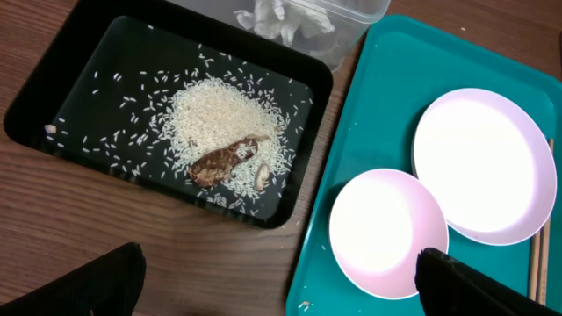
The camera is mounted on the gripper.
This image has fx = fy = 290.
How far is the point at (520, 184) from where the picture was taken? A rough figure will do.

35cm

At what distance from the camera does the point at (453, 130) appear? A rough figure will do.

35cm

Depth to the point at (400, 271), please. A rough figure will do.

29cm

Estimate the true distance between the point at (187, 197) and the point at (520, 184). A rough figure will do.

39cm

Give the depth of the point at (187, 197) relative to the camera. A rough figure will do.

29cm

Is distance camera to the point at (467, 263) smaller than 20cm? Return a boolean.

false

